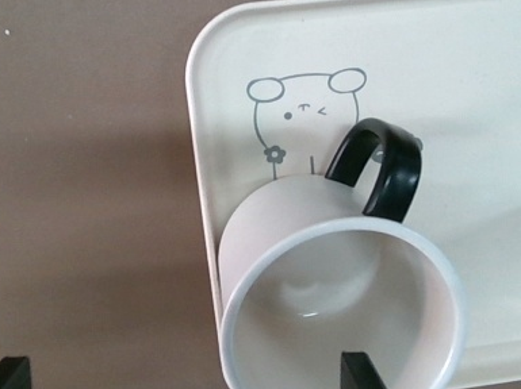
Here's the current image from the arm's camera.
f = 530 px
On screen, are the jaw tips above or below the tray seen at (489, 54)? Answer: Below.
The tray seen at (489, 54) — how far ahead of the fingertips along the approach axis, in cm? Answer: 10.6 centimetres.
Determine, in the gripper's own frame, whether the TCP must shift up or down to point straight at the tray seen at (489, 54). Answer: Up.
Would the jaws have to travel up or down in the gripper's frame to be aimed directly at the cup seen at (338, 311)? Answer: Down.
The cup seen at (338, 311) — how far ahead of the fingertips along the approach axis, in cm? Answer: 11.7 centimetres.
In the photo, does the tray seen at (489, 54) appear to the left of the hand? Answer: No.
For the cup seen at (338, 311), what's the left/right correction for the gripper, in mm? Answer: Right: 73 millimetres.
